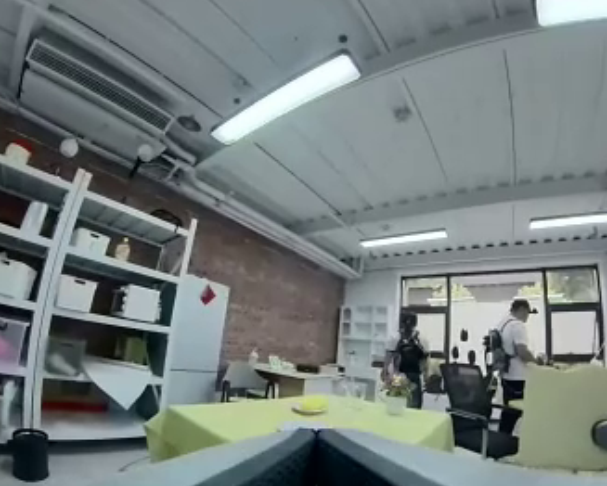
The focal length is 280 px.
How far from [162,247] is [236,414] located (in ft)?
8.124

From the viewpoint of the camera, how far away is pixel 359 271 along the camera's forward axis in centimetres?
548.6

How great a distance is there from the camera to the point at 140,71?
1816mm

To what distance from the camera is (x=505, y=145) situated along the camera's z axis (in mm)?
2257

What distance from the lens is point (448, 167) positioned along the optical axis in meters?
2.734

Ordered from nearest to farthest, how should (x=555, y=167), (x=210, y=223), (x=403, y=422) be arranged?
1. (x=403, y=422)
2. (x=555, y=167)
3. (x=210, y=223)

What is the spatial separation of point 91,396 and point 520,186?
4.752 m

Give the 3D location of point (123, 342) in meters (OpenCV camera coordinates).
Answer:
(-1.555, 0.798, 2.070)

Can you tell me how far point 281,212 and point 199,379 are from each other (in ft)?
8.540

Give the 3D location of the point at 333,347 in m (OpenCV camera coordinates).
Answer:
(0.573, 2.022, 5.129)

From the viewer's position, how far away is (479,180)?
2.806 m

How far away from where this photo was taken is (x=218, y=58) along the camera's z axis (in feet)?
6.325

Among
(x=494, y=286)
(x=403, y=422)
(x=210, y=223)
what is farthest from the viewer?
(x=494, y=286)

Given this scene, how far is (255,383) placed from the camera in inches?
101.20

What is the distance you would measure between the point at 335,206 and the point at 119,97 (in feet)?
9.058

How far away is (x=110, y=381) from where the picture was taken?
1.602 m

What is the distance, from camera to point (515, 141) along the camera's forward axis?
217.9cm

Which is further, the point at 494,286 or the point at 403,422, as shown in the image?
the point at 494,286

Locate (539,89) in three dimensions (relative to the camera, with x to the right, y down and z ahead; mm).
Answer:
(1728, -1232, 1644)

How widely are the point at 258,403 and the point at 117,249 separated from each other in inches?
70.29

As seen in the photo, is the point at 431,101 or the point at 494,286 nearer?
the point at 431,101

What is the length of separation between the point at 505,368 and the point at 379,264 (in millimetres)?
3284

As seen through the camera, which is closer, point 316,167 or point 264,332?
point 316,167
